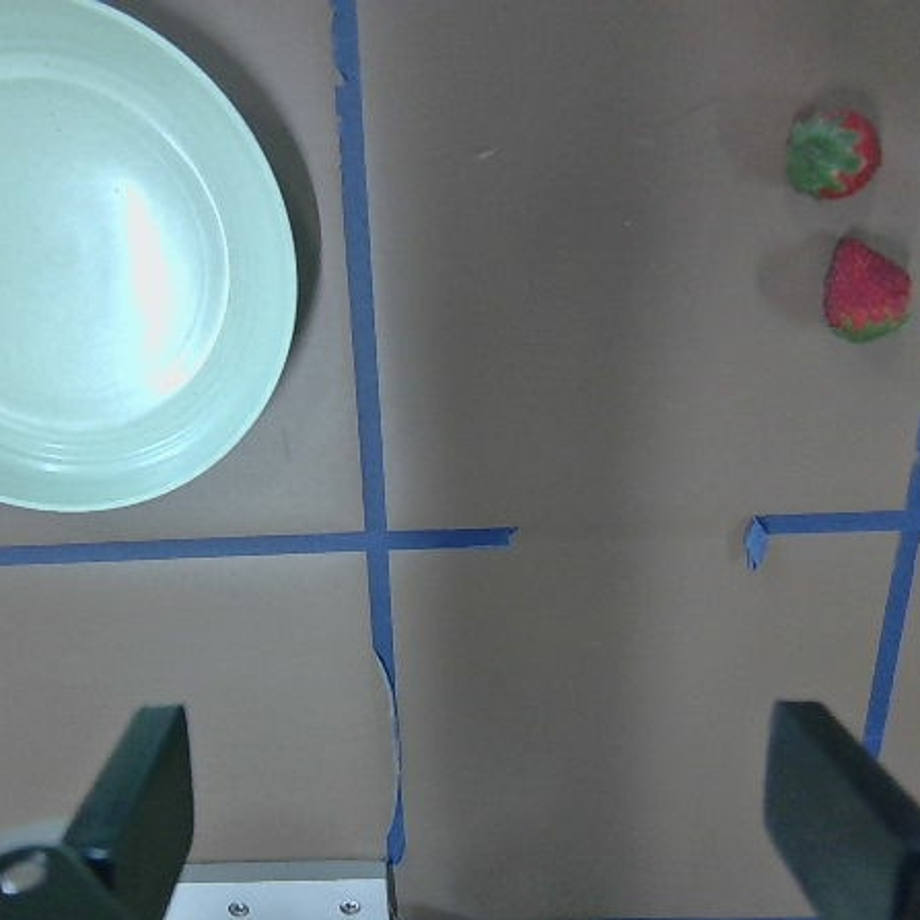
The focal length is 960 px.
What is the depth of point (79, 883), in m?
0.098
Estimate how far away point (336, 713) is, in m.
0.474
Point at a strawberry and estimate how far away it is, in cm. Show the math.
Pixel: (832, 163)
Edges: (833, 112), (833, 198)
Apparent size = 198 − 112 = 86 px
True size ≈ 3.0 cm
Depth = focal length × true size ÷ apparent size = 960 × 3.0 ÷ 86 = 33.5 cm
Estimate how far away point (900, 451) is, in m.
0.413
